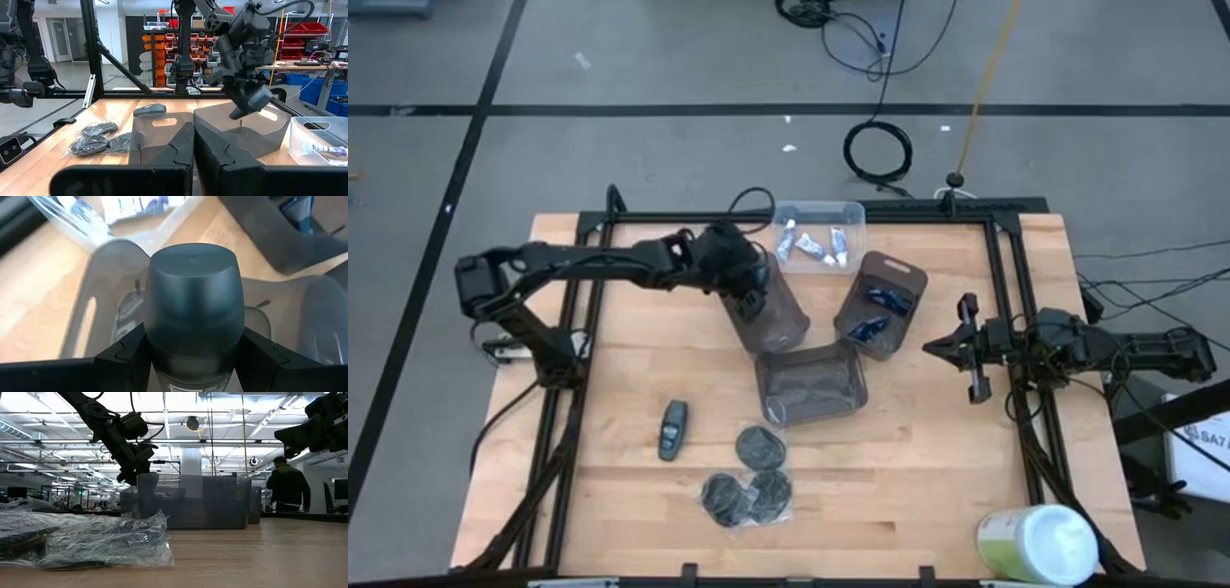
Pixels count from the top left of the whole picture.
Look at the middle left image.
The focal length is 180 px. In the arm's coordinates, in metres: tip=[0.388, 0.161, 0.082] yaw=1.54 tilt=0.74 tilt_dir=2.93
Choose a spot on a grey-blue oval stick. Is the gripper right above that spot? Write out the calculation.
Grey-blue oval stick: at (194, 299)
Spot straight below the gripper: (191, 326)
Error right in the picture ~ -0.010 m
Error up in the picture ~ 0.001 m
Picture right, in the arm's axes = (cos(yaw), sin(yaw)) = (cos(1.54), sin(1.54)) = (0.031, 1.000)
Picture up, in the arm's axes = (-sin(yaw), cos(yaw)) = (-1.000, 0.031)
Move = error right * picture right + error up * picture up = -0.010 * (0.031, 1.000) + 0.001 * (-1.000, 0.031) = (-0.001, -0.010) m
New position = tip + move = (0.388, 0.161) + (-0.001, -0.010) = (0.387, 0.151) m
Distance to move = sqrt((-0.001)**2 + (-0.010)**2) = 0.010 m
Lined up (within 0.02 m)? 0.010 < 0.02, so yes
